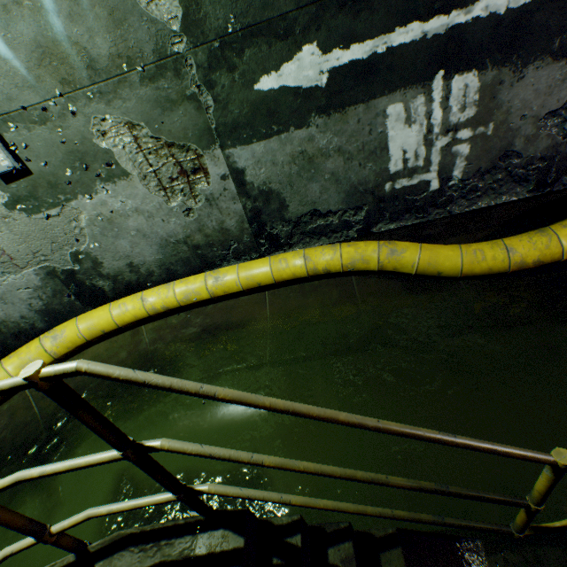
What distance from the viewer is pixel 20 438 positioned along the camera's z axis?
3443mm

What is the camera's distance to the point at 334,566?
1493 millimetres

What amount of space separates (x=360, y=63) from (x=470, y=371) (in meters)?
3.30

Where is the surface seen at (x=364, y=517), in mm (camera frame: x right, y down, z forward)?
(609, 1760, 2129)

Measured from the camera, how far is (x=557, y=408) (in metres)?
2.35

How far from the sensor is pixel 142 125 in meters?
3.20

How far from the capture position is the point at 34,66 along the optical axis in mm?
2711

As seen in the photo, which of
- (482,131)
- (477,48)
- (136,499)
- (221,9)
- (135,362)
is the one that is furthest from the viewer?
(135,362)

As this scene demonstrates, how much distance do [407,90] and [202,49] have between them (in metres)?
2.16

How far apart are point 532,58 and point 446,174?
1.23m

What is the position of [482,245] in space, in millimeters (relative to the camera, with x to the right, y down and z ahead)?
(2302, -436, 3281)

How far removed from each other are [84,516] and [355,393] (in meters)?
2.31

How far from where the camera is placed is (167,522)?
1566mm

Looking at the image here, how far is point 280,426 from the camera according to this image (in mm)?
2873

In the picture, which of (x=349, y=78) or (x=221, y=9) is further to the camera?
(x=349, y=78)

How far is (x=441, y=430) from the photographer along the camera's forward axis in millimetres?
2457

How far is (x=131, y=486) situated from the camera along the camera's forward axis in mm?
2789

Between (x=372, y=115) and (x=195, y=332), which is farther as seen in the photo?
(x=195, y=332)

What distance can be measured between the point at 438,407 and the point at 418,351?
0.66 meters

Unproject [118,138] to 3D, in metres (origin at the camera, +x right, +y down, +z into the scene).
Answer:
(-1.90, -1.66, 3.26)

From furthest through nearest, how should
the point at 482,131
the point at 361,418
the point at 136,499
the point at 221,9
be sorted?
the point at 482,131
the point at 221,9
the point at 136,499
the point at 361,418

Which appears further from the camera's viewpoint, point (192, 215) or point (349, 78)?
point (192, 215)

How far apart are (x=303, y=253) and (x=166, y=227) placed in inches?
76.2
